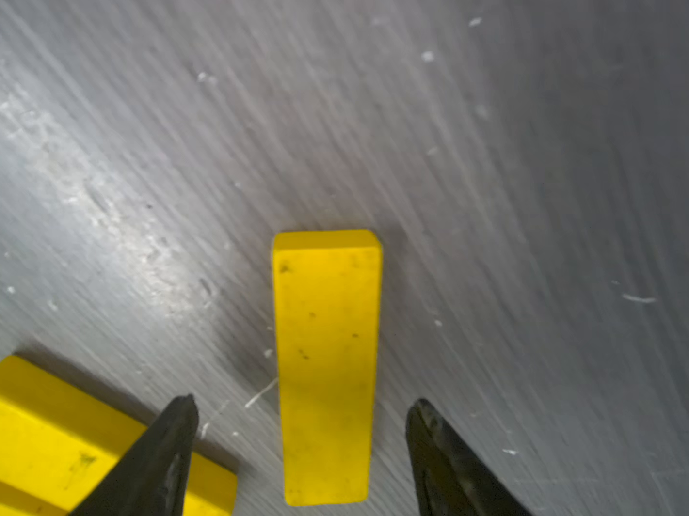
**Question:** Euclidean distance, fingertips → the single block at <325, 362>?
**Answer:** About 0.6 in.

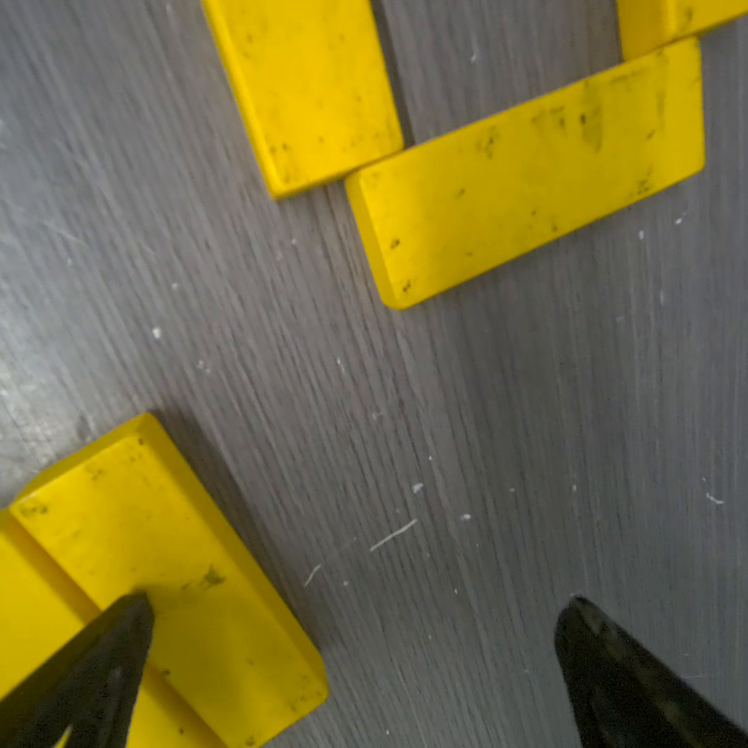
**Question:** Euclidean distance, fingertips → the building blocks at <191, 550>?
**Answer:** About 1.7 in.

